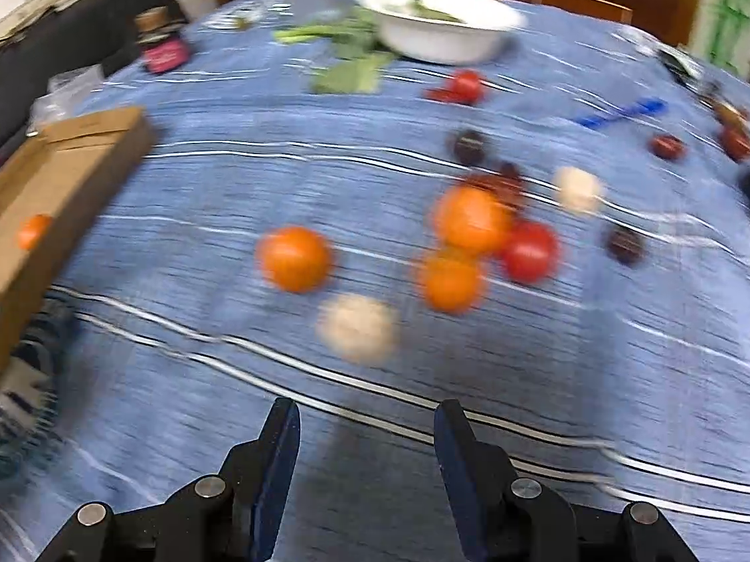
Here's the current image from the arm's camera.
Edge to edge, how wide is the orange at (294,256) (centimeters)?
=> 3.6 centimetres
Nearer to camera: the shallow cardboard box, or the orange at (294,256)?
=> The orange
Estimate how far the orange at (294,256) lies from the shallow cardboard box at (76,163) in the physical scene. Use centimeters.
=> 32.1 centimetres
